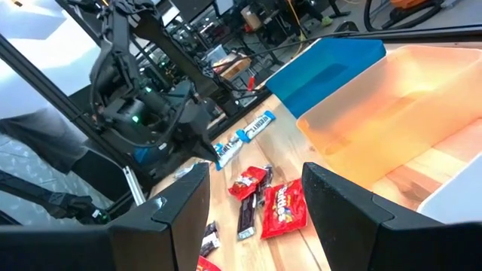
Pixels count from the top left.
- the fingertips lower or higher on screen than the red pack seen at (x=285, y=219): higher
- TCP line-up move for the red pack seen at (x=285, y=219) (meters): 0.046 right, 0.155 down
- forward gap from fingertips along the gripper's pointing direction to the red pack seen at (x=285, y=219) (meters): 0.156
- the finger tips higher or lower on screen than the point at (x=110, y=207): higher
